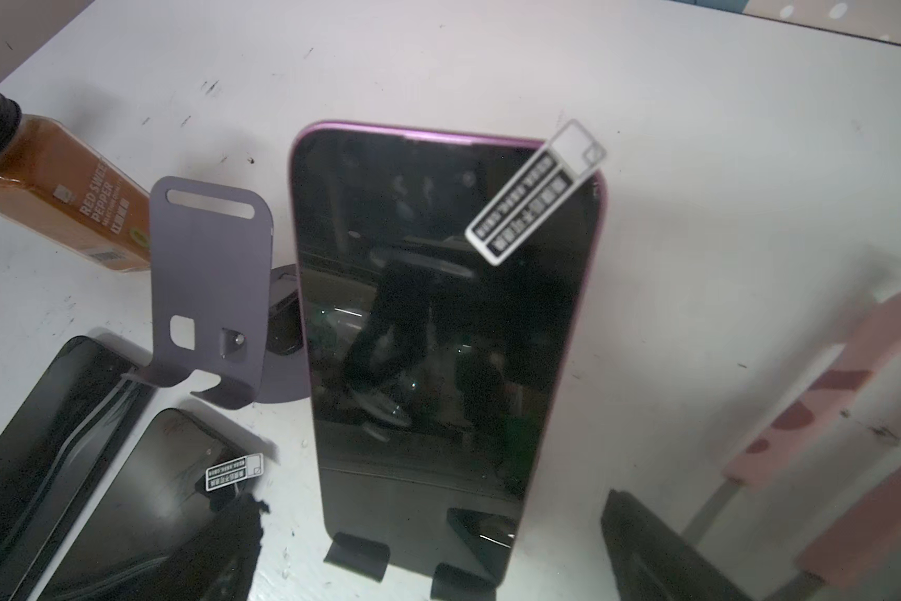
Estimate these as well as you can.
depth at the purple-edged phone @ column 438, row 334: 3.5 in
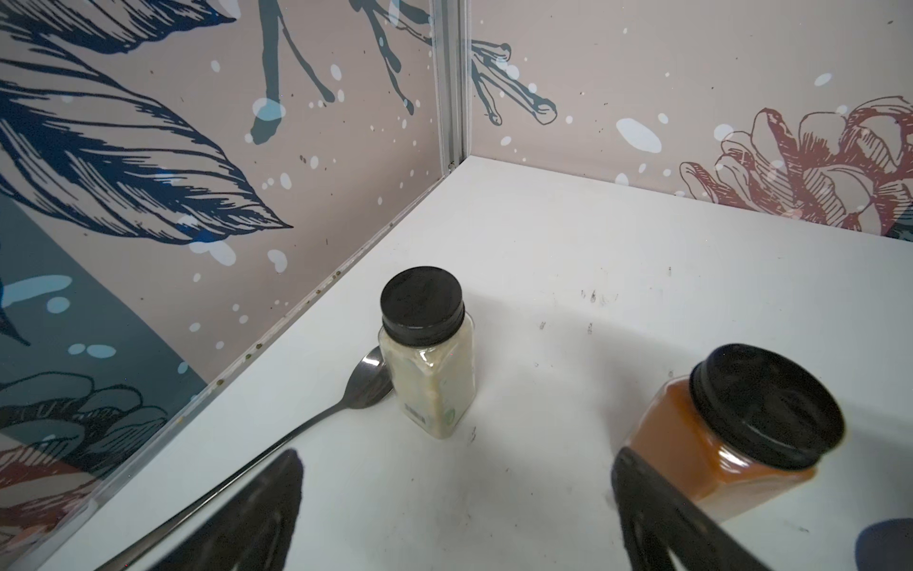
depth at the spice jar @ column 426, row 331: 5.9 in
